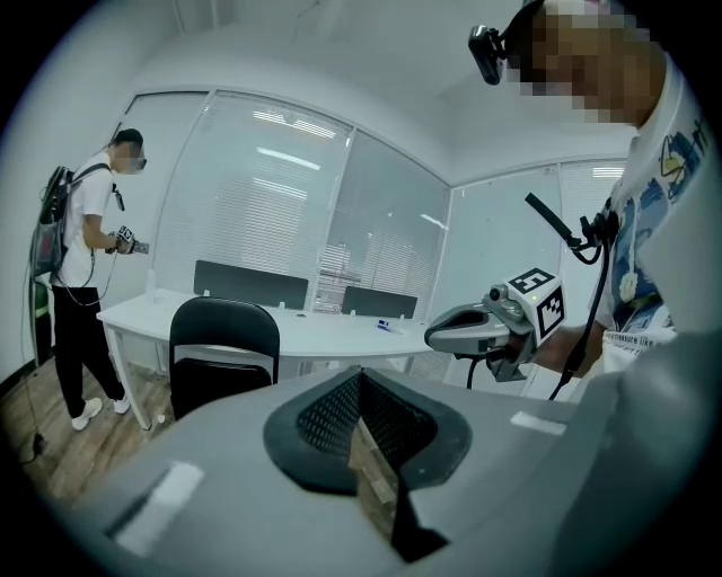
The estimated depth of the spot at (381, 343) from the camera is 1.00 m.
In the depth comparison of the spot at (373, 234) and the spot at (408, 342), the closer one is the spot at (408, 342).
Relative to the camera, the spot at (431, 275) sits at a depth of 1.75 m.
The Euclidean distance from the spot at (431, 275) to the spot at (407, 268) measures 0.35 m.
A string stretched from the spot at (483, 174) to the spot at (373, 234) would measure 1.29 m.
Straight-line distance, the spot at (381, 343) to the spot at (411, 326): 0.58 m.
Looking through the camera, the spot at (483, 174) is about 1.27 m away.
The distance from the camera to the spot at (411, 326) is 1.48 m.
